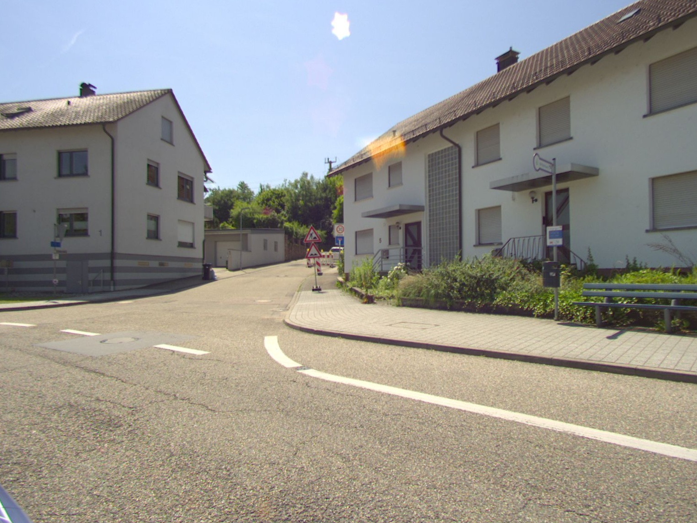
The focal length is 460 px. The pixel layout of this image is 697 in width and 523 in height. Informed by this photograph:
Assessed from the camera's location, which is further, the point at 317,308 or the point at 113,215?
the point at 113,215

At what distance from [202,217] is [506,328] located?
24.6m

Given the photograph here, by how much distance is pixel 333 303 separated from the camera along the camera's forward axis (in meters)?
16.4

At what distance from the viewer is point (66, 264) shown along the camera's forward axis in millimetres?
21775

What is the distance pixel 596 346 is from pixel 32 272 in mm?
24404

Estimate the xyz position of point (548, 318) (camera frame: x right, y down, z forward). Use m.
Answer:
(4.31, 1.19, 9.81)

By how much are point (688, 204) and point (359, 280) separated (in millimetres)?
10364

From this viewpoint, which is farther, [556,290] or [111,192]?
[111,192]

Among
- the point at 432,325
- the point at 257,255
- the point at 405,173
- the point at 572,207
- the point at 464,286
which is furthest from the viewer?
the point at 257,255

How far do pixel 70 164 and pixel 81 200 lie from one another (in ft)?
6.19

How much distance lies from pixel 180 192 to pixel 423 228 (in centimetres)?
1803

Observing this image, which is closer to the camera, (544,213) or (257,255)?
(544,213)

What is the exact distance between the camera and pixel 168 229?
84.4 ft

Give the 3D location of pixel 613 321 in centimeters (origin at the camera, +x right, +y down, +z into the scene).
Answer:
(496, 109, 851)

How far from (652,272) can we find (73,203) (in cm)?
2324

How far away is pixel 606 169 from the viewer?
1209 cm

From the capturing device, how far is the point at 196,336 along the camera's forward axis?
9667 mm

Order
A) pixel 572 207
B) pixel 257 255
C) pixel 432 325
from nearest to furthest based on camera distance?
pixel 432 325
pixel 572 207
pixel 257 255

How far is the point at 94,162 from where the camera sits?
21.8 meters

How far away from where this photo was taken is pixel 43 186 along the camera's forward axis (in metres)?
22.2

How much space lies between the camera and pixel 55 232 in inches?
868

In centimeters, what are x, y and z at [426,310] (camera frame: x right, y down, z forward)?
(215, 130, 1249)

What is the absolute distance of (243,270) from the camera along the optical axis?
3588 cm
